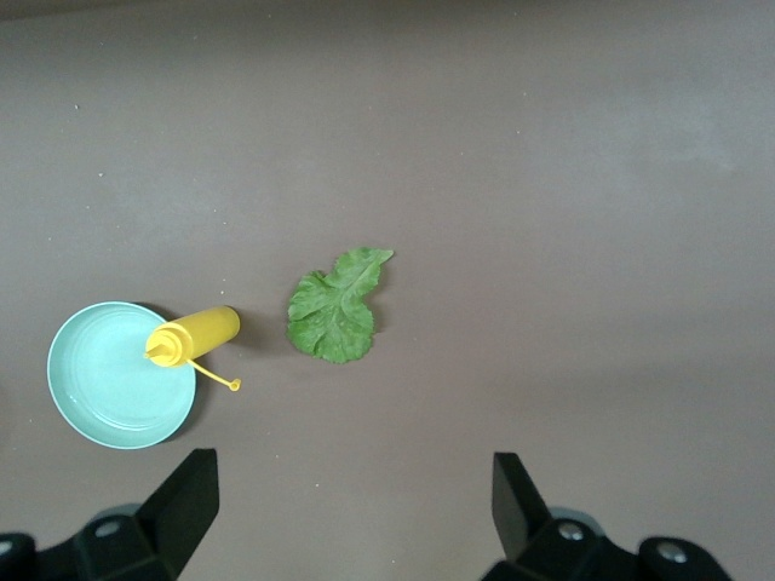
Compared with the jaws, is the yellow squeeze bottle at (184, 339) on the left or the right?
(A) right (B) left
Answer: (B)
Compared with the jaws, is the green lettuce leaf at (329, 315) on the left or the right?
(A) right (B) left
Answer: (B)
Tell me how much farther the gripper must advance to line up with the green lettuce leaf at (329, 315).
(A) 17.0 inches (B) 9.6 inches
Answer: (A)
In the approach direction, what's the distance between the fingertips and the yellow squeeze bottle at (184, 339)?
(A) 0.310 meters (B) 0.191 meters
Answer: (A)
